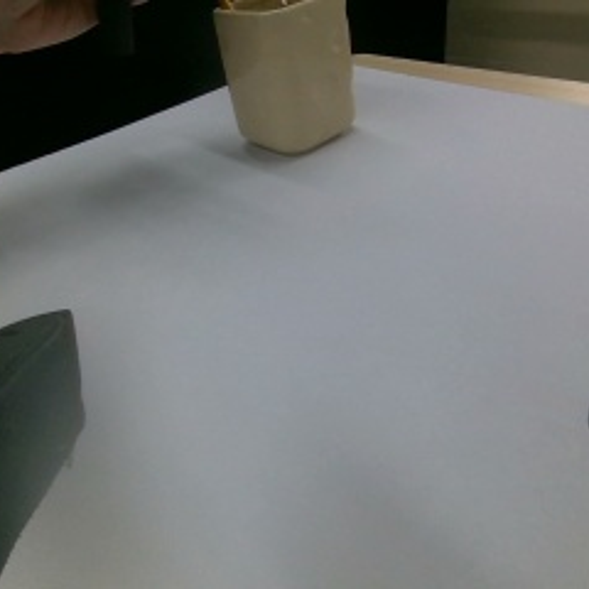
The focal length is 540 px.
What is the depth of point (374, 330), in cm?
25.8
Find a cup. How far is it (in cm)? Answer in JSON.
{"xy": [288, 74], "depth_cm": 39.1}
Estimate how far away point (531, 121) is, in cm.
40.9
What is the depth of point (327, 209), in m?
0.357
